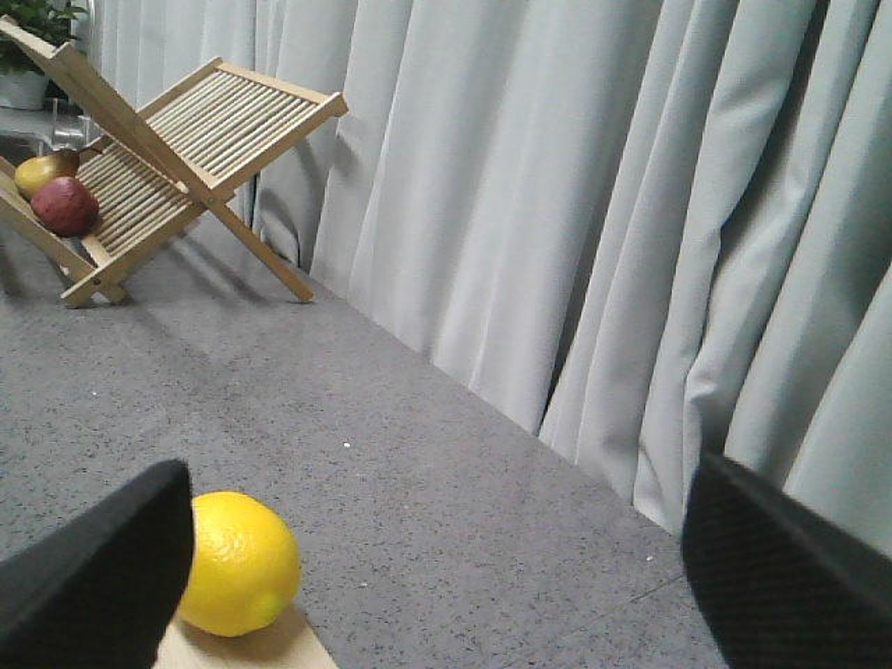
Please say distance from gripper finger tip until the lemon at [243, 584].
25.6 centimetres
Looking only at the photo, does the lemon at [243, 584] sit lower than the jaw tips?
yes
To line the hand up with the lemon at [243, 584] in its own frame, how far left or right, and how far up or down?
left by 9.9 centimetres and down by 16.6 centimetres
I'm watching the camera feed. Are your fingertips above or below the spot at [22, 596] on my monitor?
above
